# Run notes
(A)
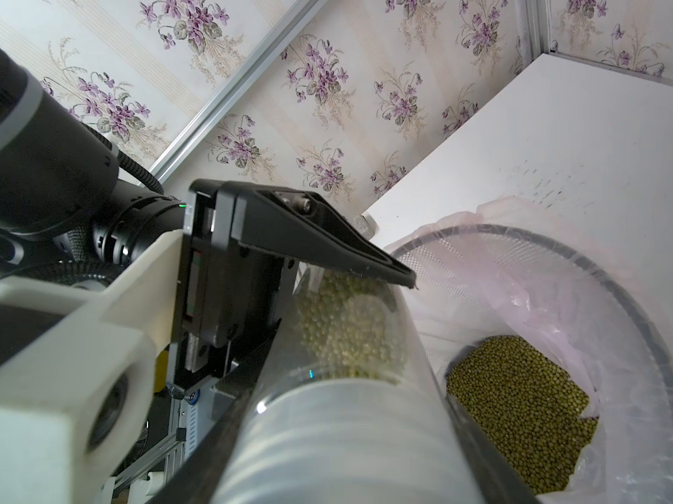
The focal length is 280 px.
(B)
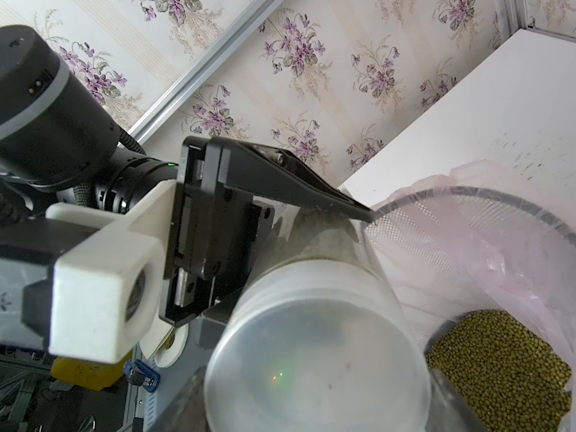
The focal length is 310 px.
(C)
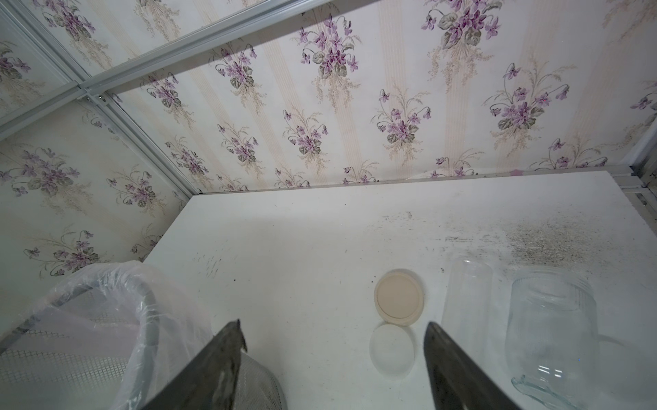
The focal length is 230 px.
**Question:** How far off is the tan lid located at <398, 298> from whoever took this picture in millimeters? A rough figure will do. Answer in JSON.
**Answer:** {"value_mm": 395}

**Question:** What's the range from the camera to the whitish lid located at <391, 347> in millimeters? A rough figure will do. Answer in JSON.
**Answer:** {"value_mm": 356}

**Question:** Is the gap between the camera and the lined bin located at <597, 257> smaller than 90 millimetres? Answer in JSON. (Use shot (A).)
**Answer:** {"value": false}

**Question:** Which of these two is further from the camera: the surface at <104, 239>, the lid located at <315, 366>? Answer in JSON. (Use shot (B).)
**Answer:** {"value": "surface at <104, 239>"}

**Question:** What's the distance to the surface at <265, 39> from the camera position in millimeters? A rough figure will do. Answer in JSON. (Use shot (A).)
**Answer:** {"value_mm": 488}

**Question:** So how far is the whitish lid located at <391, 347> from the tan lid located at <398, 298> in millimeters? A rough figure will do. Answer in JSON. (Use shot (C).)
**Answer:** {"value_mm": 72}

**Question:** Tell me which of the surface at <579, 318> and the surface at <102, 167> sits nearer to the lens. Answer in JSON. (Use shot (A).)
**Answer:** {"value": "surface at <102, 167>"}

